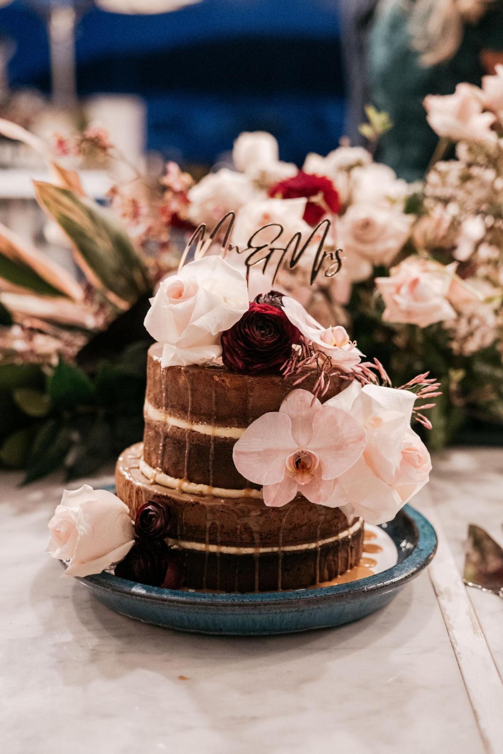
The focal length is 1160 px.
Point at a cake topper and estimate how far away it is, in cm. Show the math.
Pixel: (267, 246)
Opposite edges: (188, 240), (341, 254)
Size in pixels = √((341 − 188)² + (254 − 240)²) = 154 px
Physical size ≈ 12.6 cm
Depth = focal length × physical size ÷ size in pixels = 1160 × 12.6 ÷ 154 = 94.9 cm
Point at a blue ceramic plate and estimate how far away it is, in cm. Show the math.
Pixel: (277, 604)
Opposite edges: (102, 601), (428, 562)
Size in pixels = √((428 − 102)² + (601 − 562)²) = 328 px
Physical size ≈ 23.8 cm
Depth = focal length × physical size ÷ size in pixels = 1160 × 23.8 ÷ 328 = 84.2 cm
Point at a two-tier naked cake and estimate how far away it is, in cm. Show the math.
Pixel: (247, 448)
Opposite edges: (69, 574), (359, 357)
Size in pixels = √((359 − 69)² + (574 − 357)²) = 362 px
Physical size ≈ 26.9 cm
Depth = focal length × physical size ÷ size in pixels = 1160 × 26.9 ÷ 362 = 86.2 cm
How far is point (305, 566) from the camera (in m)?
0.89
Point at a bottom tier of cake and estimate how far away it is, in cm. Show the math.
Pixel: (246, 536)
Opposite edges: (120, 498), (353, 565)
Size in pixels = √((353 − 120)² + (565 − 498)²) = 242 px
Physical size ≈ 18.5 cm
Depth = focal length × physical size ÷ size in pixels = 1160 × 18.5 ÷ 242 = 88.7 cm
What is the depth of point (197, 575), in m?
0.89
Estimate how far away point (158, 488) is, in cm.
90.2
